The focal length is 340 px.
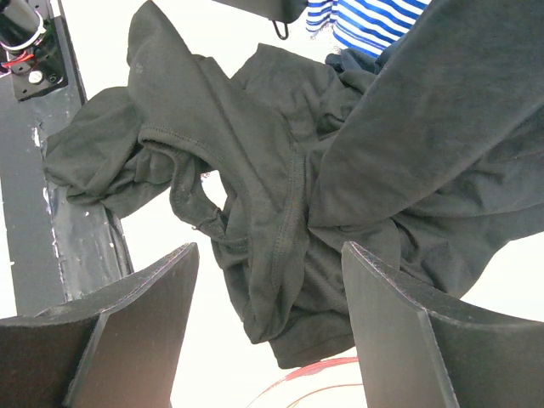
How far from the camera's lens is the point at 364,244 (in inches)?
10.57

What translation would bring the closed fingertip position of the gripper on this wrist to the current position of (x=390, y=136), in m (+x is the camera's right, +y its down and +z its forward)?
(0.068, -0.059, 0.037)

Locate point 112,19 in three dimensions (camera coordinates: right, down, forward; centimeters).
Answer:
(-22.2, -26.1, 45.8)

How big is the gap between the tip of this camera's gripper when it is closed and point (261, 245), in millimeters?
110

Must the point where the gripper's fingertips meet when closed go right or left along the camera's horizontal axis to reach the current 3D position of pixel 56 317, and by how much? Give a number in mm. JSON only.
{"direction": "left", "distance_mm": 43}

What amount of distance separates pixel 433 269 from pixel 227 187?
21.1 cm

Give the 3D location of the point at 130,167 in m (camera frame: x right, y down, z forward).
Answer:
(-0.147, -0.041, 0.344)

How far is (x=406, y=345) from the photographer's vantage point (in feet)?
0.256

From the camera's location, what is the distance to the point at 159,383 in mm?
100

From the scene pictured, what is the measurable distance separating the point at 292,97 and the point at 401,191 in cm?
20.5

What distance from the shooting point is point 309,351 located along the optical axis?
280 millimetres

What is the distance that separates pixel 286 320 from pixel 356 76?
8.90 inches

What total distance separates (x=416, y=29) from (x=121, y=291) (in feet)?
0.489

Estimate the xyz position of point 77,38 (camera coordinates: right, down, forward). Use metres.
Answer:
(-0.269, -0.234, 0.457)

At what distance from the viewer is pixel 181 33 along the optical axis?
434 mm

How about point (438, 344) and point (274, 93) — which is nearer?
point (438, 344)

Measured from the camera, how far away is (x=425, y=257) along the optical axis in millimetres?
282

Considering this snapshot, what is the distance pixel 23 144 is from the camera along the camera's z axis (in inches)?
16.33

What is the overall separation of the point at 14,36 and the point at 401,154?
0.511 m

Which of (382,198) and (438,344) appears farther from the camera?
(382,198)

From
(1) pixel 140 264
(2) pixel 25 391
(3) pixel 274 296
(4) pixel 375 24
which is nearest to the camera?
(2) pixel 25 391

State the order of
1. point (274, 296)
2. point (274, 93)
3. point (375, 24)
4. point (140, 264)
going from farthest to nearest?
1. point (274, 93)
2. point (140, 264)
3. point (375, 24)
4. point (274, 296)

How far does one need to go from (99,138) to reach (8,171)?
0.144 metres

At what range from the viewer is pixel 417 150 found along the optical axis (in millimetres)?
184

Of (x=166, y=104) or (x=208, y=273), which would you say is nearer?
(x=166, y=104)

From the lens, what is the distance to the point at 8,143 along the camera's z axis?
0.418m

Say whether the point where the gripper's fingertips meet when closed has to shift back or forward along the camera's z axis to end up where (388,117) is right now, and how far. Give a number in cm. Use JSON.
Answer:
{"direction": "forward", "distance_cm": 3.0}
